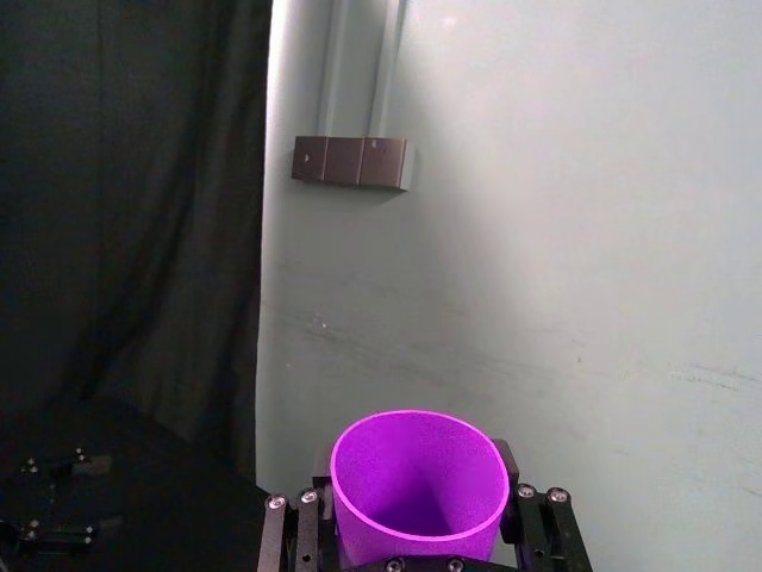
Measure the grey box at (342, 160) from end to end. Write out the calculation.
True size ≈ 8.8 cm
Edge pixels: (340, 183), (346, 137)
Size in pixels = √((346 − 340)² + (183 − 137)²) = 46 px
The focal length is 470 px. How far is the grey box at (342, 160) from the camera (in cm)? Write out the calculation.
Depth = focal length × true size ÷ size in pixels = 470 × 8.8 ÷ 46 = 89.9 cm
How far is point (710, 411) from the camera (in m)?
0.625
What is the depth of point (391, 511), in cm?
16.1
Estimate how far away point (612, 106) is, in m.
0.674
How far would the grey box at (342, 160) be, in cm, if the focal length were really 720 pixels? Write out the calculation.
Depth = focal length × true size ÷ size in pixels = 720 × 8.8 ÷ 46 = 137.7 cm
